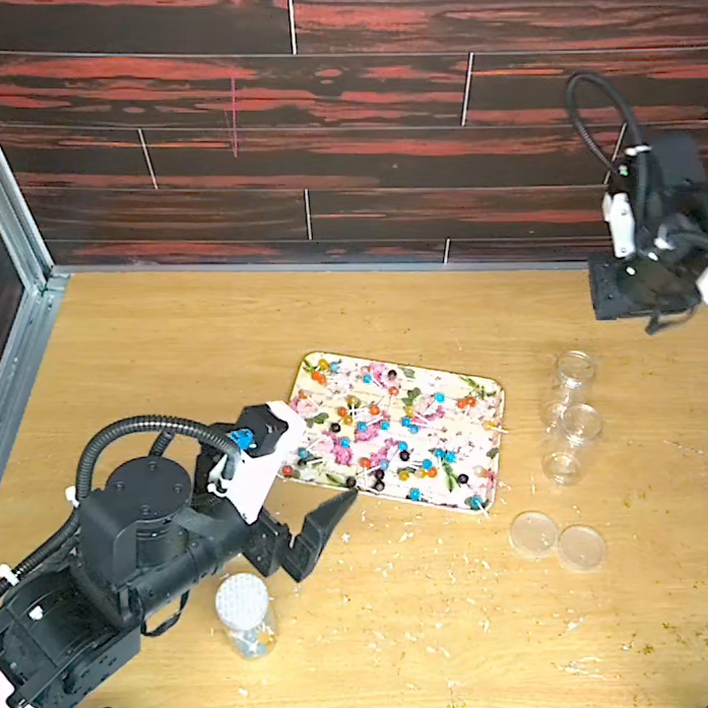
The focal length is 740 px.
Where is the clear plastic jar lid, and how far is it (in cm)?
(533, 532), 93.4 cm
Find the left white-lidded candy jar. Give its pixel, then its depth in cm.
(243, 602), 76.3 cm
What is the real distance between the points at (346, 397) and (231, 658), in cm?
37.1
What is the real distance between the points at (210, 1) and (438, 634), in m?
0.80
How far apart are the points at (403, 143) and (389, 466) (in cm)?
45.2
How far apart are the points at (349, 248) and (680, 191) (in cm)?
66.9
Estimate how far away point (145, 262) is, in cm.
125.5
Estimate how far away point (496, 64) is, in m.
0.95
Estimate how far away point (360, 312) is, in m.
1.17
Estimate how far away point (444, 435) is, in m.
1.02
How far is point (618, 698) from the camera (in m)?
0.82
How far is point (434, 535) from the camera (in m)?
0.93
